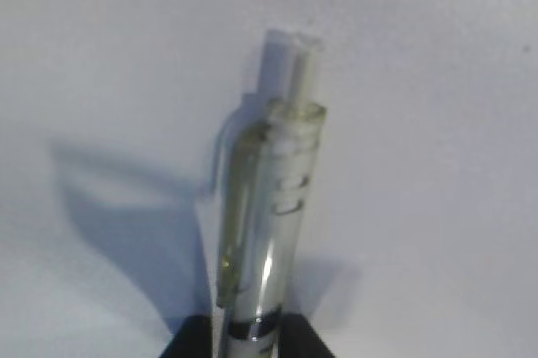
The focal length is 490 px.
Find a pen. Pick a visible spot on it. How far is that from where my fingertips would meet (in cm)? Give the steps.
Where the fingertips would meet: pixel (244, 351), depth ≈ 12.0 cm
Pen: pixel (276, 151), depth ≈ 8.6 cm
Forward = object depth - fingertip depth = 8.6 - 12.0 = -3.4 cm
Right of the fingertips ≈ 0.5 cm
Down from the fingertips ≈ -4.4 cm
Distance = sqrt(forward^2 + right^2 + down^2) = sqrt((-3.4)^2 + 0.5^2 + (-4.4)^2) = 5.6 cm
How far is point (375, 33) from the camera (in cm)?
8.6
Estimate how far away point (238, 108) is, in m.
0.091
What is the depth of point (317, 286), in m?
0.113
